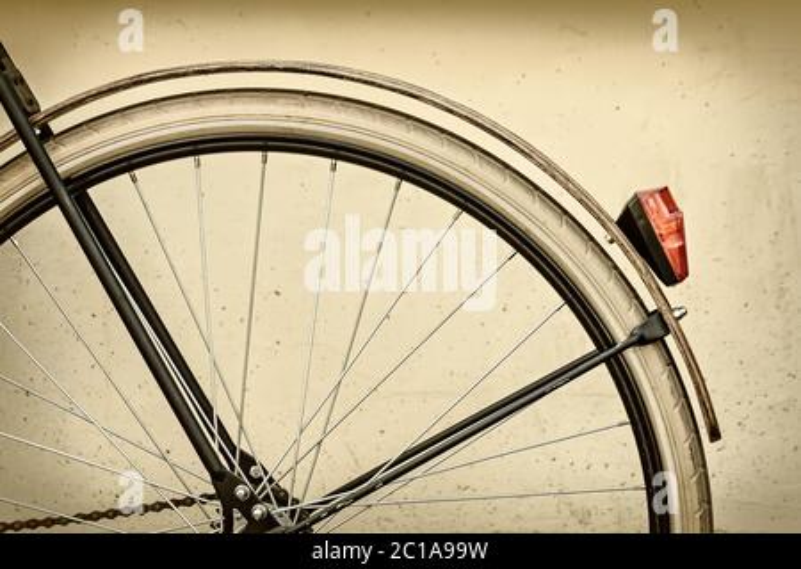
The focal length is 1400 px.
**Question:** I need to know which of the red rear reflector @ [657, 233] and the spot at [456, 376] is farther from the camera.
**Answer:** The spot at [456, 376] is further.

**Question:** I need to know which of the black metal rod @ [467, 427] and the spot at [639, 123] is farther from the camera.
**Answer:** The spot at [639, 123] is further.

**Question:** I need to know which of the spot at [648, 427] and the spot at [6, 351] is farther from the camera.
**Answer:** The spot at [6, 351] is further.

